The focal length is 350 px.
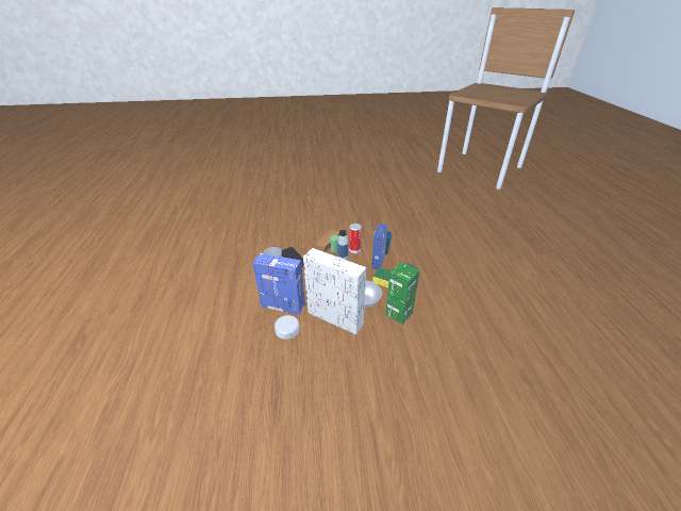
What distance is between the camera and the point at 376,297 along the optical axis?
4.392ft

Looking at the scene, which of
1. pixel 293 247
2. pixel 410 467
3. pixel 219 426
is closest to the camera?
pixel 410 467

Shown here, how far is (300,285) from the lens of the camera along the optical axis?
1.240 metres

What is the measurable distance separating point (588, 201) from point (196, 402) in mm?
2141

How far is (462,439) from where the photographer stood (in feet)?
3.065

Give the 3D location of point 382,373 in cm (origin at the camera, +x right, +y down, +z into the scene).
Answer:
(13.1, 36.7, 109.5)

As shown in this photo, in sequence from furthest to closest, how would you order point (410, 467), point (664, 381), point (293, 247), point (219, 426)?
1. point (293, 247)
2. point (664, 381)
3. point (219, 426)
4. point (410, 467)

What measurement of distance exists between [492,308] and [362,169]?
51.67 inches

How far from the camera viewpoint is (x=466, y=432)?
94.8 centimetres

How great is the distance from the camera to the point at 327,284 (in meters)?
1.149

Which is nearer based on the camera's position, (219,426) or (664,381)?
(219,426)

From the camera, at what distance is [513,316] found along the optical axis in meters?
1.276

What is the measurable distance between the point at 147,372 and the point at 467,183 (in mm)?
1893

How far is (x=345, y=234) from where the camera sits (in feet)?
4.839

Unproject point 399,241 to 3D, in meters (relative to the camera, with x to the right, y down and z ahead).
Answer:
(0.279, -0.068, 1.656)

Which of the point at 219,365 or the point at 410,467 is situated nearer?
the point at 410,467

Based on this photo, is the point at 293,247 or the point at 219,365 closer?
the point at 219,365

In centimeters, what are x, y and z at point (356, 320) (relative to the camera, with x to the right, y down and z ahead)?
(5.5, 21.9, 117.2)

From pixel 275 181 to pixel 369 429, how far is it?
160.2 cm

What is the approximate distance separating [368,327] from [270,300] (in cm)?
36.8

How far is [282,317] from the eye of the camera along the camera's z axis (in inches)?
48.54

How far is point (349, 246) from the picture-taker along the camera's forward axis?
157.1 centimetres

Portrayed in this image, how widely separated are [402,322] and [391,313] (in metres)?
0.051
